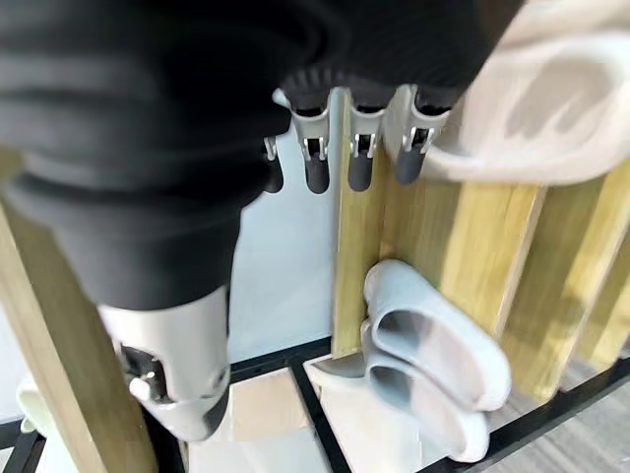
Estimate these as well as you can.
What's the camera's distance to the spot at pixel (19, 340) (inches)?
Estimated at 6.3 in.
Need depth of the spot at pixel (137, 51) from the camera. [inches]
Looks like 1.5 in.
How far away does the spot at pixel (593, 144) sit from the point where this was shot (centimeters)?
I'd say 21.5 cm.
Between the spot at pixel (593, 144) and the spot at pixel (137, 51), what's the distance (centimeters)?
29.2 cm
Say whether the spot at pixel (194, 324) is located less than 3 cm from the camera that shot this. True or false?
False
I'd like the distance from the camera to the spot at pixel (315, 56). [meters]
It's roughly 0.061 m from the lens.
